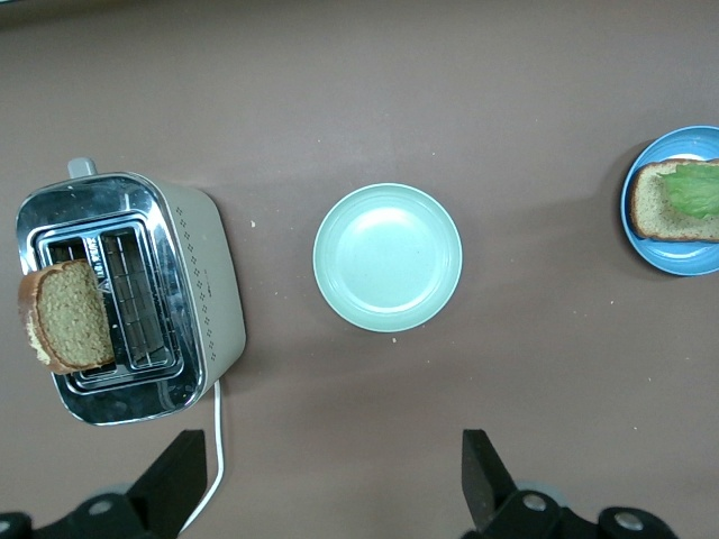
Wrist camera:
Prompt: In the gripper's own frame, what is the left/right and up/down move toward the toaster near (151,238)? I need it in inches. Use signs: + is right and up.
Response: (-8, 3)

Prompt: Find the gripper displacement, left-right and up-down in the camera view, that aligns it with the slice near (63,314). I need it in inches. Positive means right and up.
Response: (-11, 0)

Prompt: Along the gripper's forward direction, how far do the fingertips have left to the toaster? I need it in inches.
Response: 10

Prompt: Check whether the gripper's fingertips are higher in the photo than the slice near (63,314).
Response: no

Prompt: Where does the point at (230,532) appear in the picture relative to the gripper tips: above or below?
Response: below

